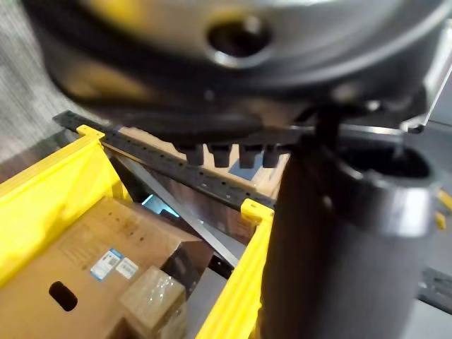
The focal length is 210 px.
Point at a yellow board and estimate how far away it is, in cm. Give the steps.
Location: (47, 195)
Opposite edges: (25, 171), (64, 229)
Size in the image = sqrt((64 - 25)**2 + (229 - 171)**2) = 70 px
Physical size ~ 15.9 cm
Distance from the camera = focal length * physical size / size in the image = 210 * 15.9 / 70 = 47.7 cm
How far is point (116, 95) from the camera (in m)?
0.05
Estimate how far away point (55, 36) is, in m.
0.04
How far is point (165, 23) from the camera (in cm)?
3.9
